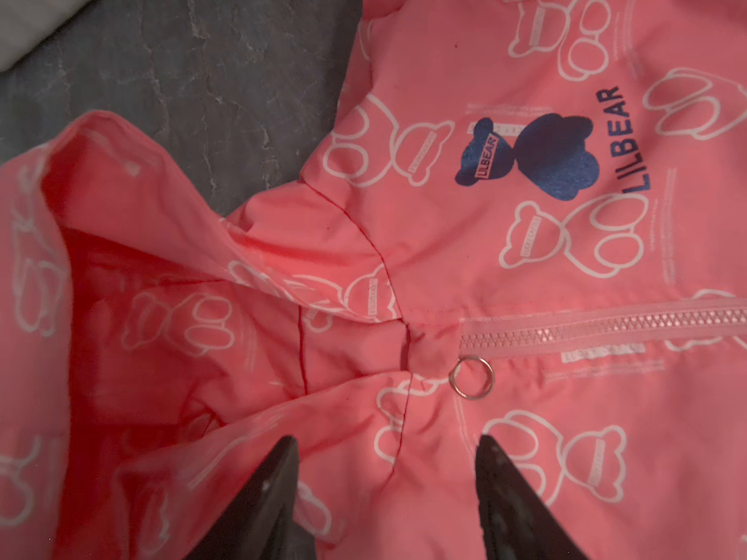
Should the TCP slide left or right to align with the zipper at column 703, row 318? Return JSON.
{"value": "right"}
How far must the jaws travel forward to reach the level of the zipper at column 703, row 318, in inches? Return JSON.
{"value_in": 2.4}
